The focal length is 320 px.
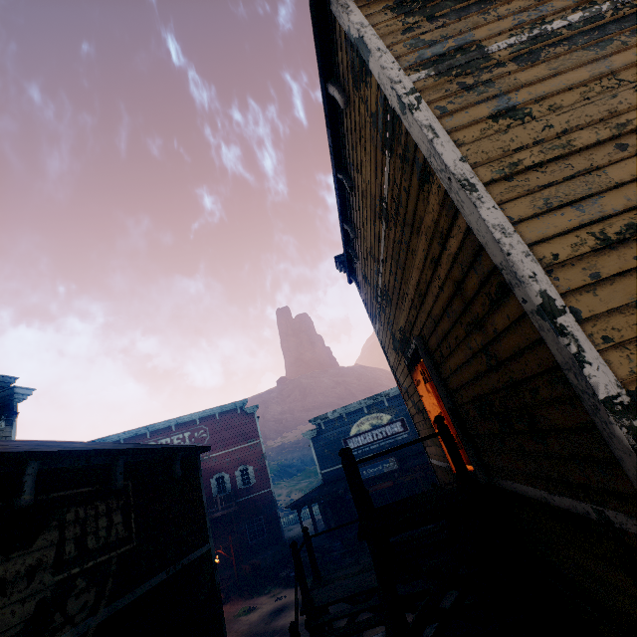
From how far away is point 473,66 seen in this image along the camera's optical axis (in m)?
3.11

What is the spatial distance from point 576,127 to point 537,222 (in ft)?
3.39

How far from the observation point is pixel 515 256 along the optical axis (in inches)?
91.6

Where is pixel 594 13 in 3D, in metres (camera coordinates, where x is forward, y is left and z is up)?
(3.11, -2.70, 2.98)

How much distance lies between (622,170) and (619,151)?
188mm

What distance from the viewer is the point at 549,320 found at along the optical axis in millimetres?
2146

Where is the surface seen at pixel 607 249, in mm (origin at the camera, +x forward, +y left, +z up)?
(2279, -2069, 495)

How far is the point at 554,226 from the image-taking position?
2389 millimetres

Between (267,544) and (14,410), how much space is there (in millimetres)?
20652

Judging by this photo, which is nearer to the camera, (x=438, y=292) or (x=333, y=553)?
(x=438, y=292)

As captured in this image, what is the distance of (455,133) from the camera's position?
286cm

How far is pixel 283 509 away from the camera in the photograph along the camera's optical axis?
4369 centimetres

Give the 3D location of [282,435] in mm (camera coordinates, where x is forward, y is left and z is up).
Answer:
(75250, 8583, -27631)

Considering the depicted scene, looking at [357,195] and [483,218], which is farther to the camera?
[357,195]

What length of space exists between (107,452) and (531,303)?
6075 mm

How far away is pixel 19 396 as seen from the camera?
12.7 meters

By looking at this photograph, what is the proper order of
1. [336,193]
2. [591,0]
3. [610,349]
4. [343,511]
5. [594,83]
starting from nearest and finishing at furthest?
1. [610,349]
2. [594,83]
3. [591,0]
4. [336,193]
5. [343,511]

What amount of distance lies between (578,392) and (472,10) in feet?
13.2

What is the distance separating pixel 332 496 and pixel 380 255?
20261mm

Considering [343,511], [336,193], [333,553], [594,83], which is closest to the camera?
[594,83]

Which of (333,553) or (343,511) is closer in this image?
(333,553)

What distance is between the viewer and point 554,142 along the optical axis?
2664 millimetres

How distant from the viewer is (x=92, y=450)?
480cm
